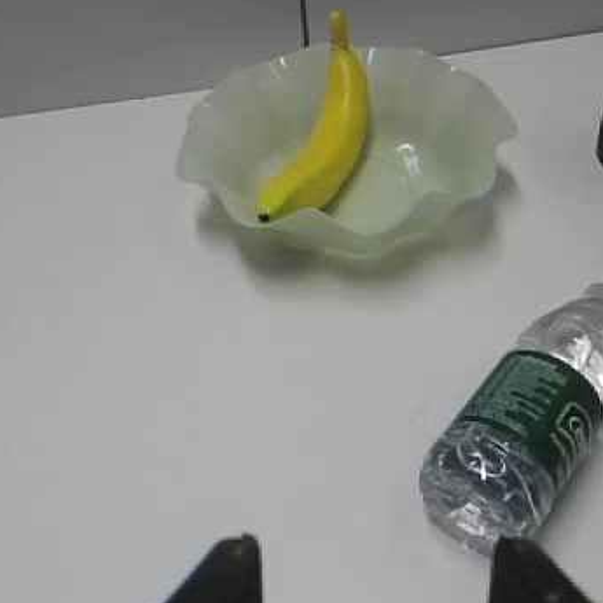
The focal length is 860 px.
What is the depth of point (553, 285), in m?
0.520
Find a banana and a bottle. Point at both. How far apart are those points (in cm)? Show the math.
Banana: at (315, 173), depth: about 54.3 cm
Bottle: at (495, 474), depth: about 36.7 cm
Offset in the image plane: about 18.8 cm
Depth offset = 54.3 - 36.7 = 17.6 cm
Straight-line distance = sqrt(offset in the image plane^2 + depth offset^2) = sqrt(18.8^2 + 17.6^2) = 25.8 cm
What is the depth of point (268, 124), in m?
0.607
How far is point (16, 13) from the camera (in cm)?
62.9
